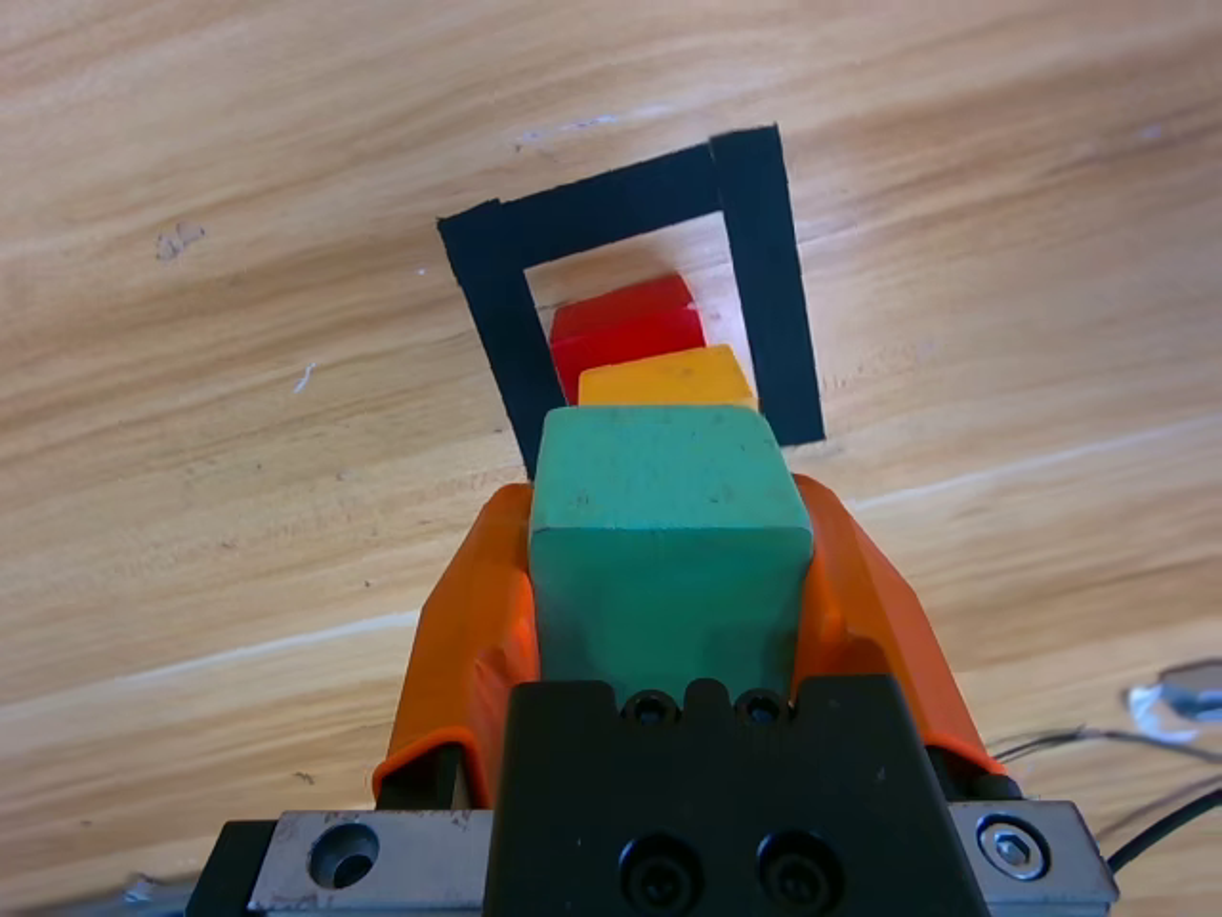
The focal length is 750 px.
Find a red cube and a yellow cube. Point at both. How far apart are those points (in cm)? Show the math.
Red cube: pixel (621, 321), depth: about 19.9 cm
Yellow cube: pixel (667, 379), depth: about 18.0 cm
Gap in the image plane: about 2.0 cm
Depth gap = 19.9 - 18.0 = 1.9 cm
Distance = sqrt(gap in the image plane^2 + depth gap^2) = sqrt(2.0^2 + 1.9^2) = 2.8 cm
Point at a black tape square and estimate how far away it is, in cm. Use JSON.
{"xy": [764, 251], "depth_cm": 22.8}
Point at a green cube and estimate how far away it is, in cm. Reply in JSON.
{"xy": [667, 526], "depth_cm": 10.4}
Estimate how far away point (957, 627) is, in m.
0.293
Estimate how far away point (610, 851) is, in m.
0.062
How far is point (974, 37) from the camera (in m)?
0.204
